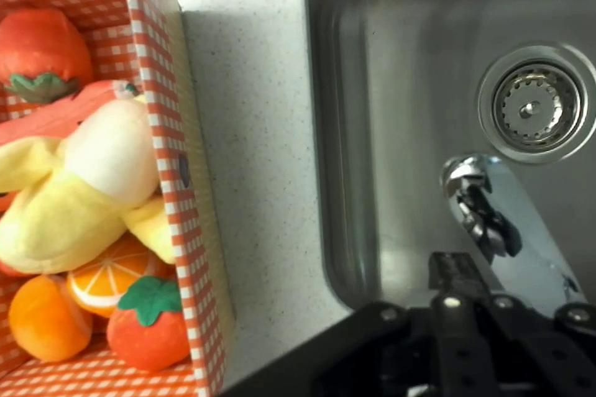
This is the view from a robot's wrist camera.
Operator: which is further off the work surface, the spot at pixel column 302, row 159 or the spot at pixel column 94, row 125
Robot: spot at pixel column 94, row 125
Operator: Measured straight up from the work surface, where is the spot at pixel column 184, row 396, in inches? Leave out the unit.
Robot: 3.4
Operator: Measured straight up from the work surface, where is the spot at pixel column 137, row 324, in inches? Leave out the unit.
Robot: 3.2
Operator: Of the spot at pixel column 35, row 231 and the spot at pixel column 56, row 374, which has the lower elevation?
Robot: spot at pixel column 56, row 374
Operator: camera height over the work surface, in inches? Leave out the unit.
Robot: 12.2
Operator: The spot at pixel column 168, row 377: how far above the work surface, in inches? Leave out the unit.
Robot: 2.8
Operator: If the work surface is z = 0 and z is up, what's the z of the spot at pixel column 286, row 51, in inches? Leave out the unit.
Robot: 0.0
